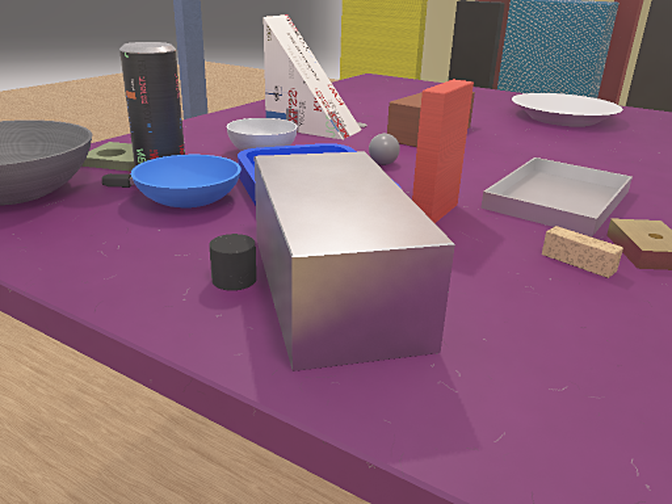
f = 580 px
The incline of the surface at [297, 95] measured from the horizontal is 90°.
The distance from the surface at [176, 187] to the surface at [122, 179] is 55mm.
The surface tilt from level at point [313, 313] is 90°.
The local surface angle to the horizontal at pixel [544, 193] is 0°.
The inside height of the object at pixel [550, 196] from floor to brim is 15mm.
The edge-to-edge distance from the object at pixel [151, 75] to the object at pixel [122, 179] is 9mm.
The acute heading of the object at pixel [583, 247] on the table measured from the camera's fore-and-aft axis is 46°.
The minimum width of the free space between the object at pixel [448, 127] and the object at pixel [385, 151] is 108mm.
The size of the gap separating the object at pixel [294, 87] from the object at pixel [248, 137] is 76mm.
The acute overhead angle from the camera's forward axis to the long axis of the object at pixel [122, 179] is 89°.
